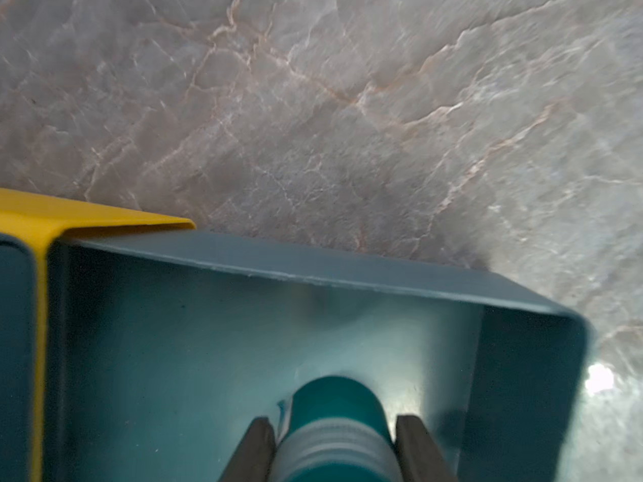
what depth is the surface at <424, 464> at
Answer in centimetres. 7.4 centimetres or so.
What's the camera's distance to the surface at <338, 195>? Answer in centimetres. I'd say 14.9 centimetres.
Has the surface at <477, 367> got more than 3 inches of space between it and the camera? Yes.
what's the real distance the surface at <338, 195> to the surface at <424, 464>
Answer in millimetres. roughly 100 millimetres
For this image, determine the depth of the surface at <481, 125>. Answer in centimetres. It's roughly 13.6 centimetres from the lens.
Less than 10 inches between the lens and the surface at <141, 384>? Yes.
